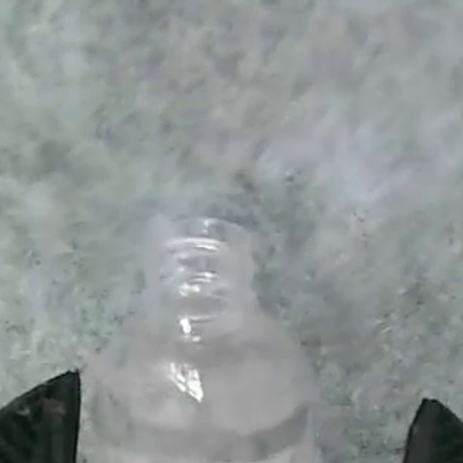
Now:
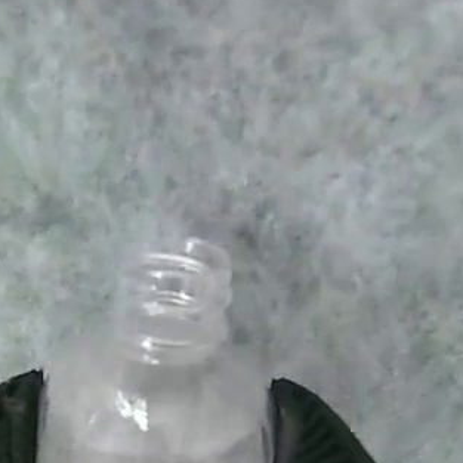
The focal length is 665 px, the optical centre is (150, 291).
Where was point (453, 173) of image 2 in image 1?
[436, 104]
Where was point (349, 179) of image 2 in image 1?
[339, 113]
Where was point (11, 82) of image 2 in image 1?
[10, 25]
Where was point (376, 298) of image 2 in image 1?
[370, 237]
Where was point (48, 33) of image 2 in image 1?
out of view
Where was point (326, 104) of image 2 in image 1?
[314, 38]
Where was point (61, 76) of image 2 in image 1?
[60, 18]
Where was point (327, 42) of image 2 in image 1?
out of view
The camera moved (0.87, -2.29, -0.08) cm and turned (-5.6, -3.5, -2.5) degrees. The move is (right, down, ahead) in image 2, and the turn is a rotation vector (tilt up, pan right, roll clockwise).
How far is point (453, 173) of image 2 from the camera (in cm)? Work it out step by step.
Match in image 1: (436, 104)
Lens distortion: small
Corrected for the turn = (436, 104) rotated by (5.6, 3.5, 2.5) degrees = (506, 39)
Disparity in y = 39 - 173 = -134 px
Pixels from centre = 39 - 291 = -252 px
Depth = (focal length * move down - pixels from centre * move ahead) / disparity = (665 * (-2.29) - (-252) * (-0.08)) / (-134) = (-1522.85 - 20.16) / (-134) = -1543.01 / (-134) = 11.5 cm
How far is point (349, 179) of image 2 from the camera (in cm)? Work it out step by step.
Match in image 1: (339, 113)
Lens distortion: small
Corrected for the turn = (339, 113) rotated by (5.6, 3.5, 2.5) degrees = (400, 47)
Disparity in y = 47 - 179 = -132 px
Pixels from centre = 47 - 291 = -244 px
Depth = (focal length * move down - pixels from centre * move ahead) / disparity = (665 * (-2.29) - (-244) * (-0.08)) / (-132) = (-1522.85 - 19.52) / (-132) = -1542.37 / (-132) = 11.7 cm
